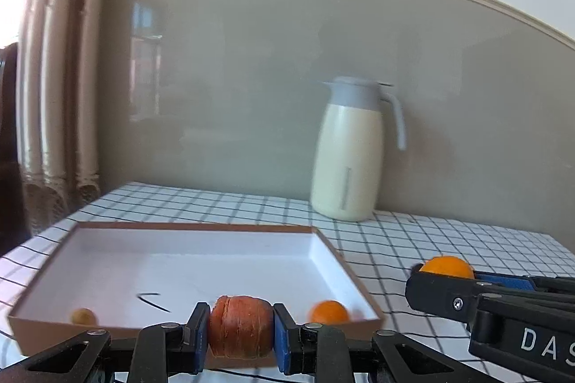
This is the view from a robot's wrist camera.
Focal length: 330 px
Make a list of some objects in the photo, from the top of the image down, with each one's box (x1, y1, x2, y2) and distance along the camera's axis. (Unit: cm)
cream thermos jug: [311, 77, 406, 221]; 57.8 cm
white box: [8, 222, 384, 355]; 38.1 cm
orange fruit: [420, 256, 475, 279]; 14.1 cm
small brown potato: [208, 296, 274, 359]; 12.8 cm
orange fruit: [309, 300, 350, 324]; 29.2 cm
small brown potato: [70, 308, 98, 326]; 26.7 cm

